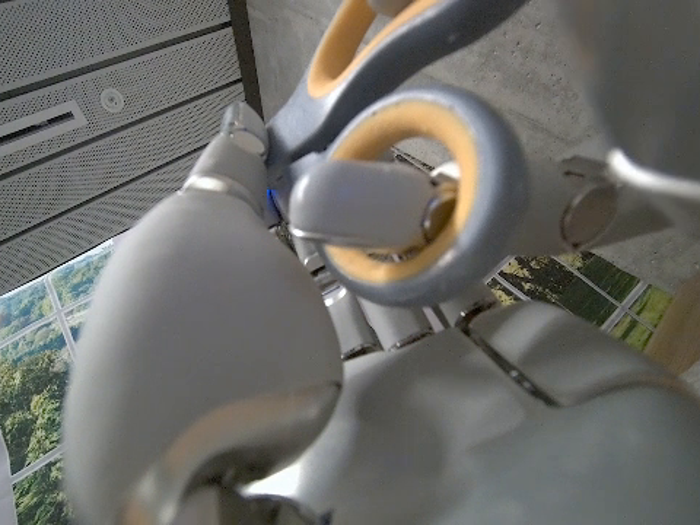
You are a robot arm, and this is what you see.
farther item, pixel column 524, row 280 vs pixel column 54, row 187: Pixel column 54, row 187.
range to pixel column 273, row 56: 131 cm.
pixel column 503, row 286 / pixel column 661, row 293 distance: 30 cm.
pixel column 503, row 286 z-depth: 70 cm.
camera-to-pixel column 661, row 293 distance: 71 cm.
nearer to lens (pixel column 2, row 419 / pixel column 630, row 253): Pixel column 2, row 419.
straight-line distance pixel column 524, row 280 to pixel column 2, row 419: 93 cm.
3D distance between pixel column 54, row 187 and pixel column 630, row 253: 170 cm.
